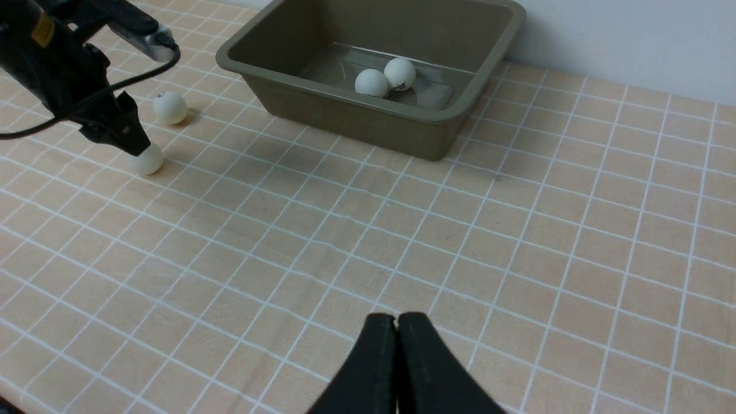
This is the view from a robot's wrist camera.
- width of the table tennis ball at x=399, y=71 (cm): 3.7
- the table tennis ball at x=399, y=71 camera depth (cm): 63.6
